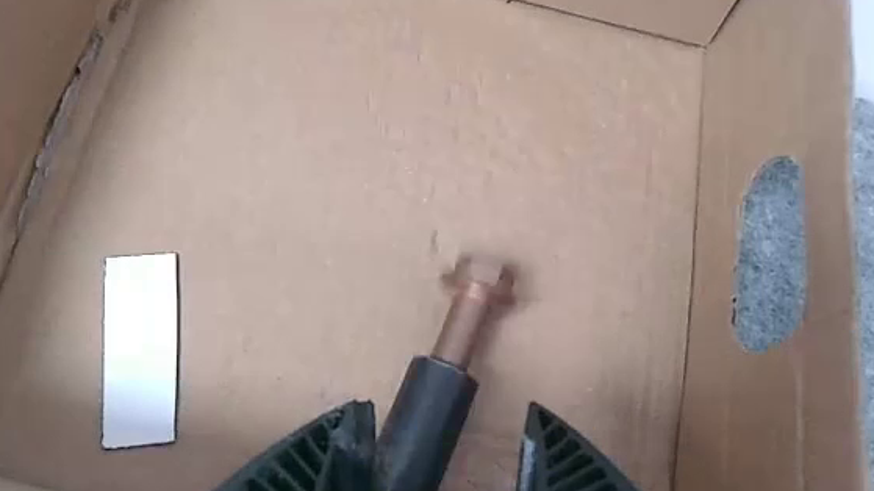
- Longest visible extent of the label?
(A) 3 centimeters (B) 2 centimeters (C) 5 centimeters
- (C) 5 centimeters
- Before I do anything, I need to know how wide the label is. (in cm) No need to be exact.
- 2 centimeters
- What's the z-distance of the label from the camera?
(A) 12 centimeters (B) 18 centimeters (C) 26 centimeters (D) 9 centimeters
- (B) 18 centimeters
